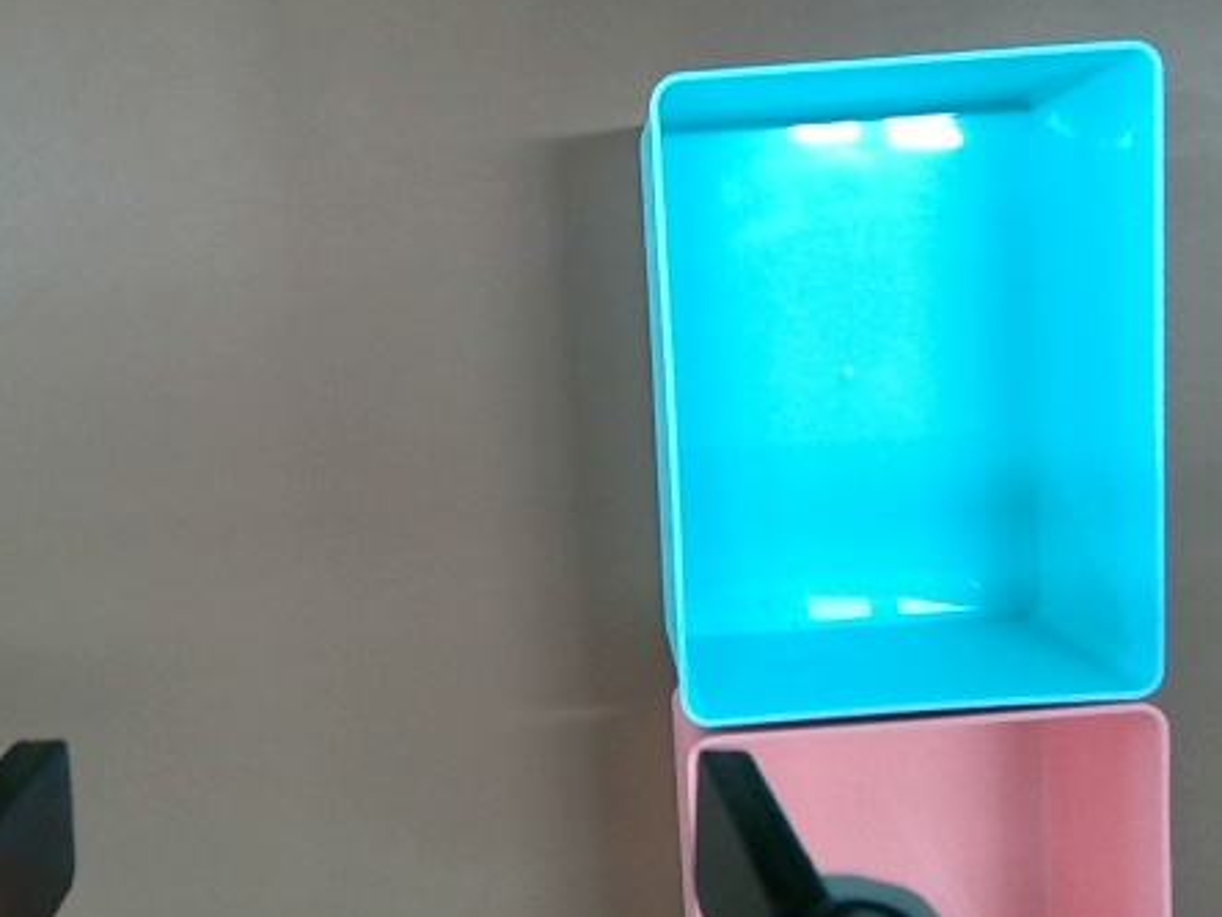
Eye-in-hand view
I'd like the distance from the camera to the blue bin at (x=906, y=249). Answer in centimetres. 59.9 cm
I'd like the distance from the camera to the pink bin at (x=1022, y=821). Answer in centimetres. 62.0 cm
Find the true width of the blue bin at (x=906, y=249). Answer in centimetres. 24.5 cm
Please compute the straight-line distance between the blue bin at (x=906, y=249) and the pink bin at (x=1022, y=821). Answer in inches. 13.5 in
